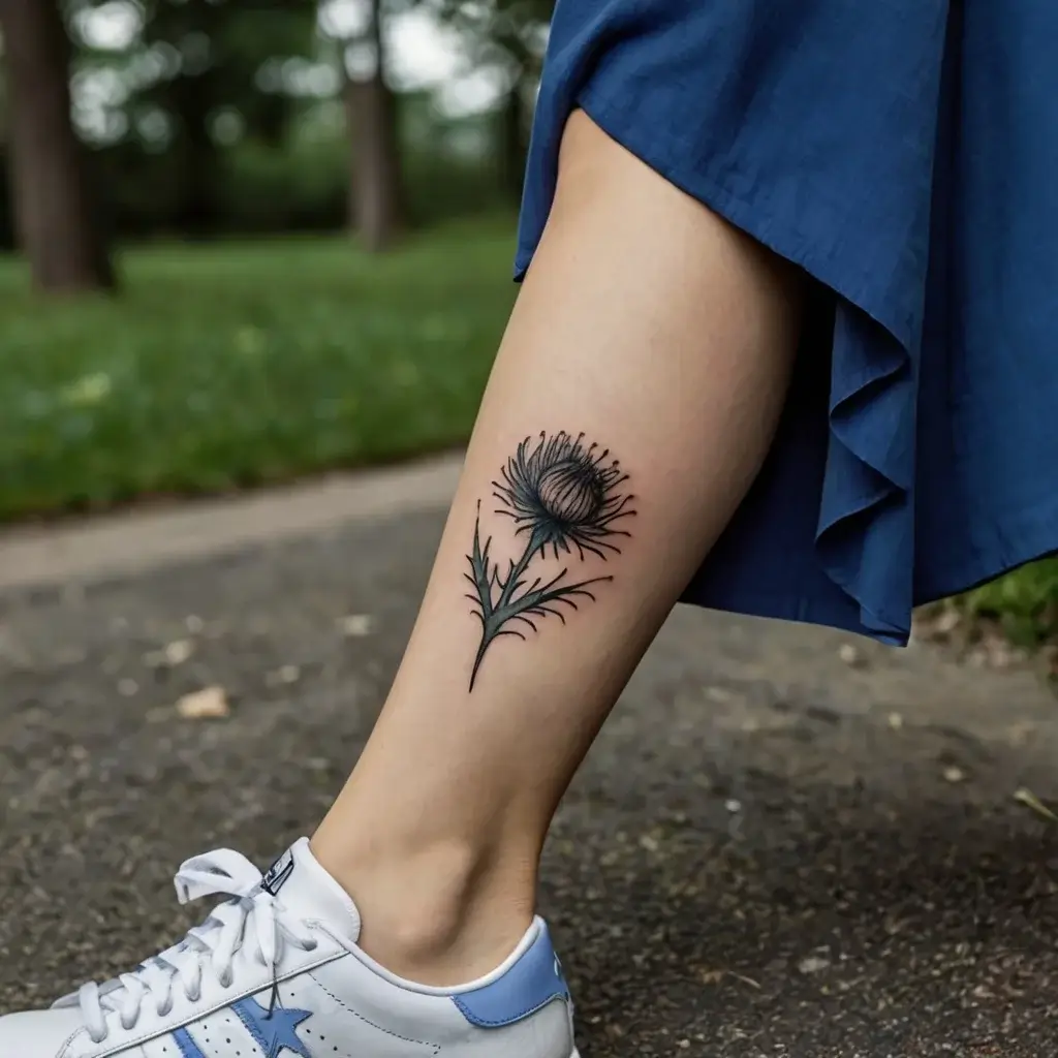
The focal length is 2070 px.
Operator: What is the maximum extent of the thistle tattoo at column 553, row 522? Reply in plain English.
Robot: Along its longest axis, the thistle tattoo at column 553, row 522 measures 11.2 cm.
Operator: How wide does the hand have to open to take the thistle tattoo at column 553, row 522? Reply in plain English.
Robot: Measured across, the thistle tattoo at column 553, row 522 comes to 6.3 cm.
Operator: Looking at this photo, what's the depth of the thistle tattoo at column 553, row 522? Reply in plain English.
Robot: The distance from the camera to the thistle tattoo at column 553, row 522 is 86.2 cm.
